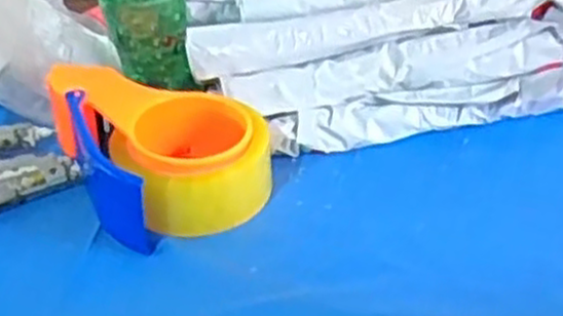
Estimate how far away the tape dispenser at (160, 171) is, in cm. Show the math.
Edges: (57, 138), (270, 138)
Real size ~ 14.6 cm
Size in the image = 270 - 57 = 213 px
Focal length ~ 790 px
Depth = focal length * real size / size in the image = 790 * 14.6 / 213 = 54.2 cm
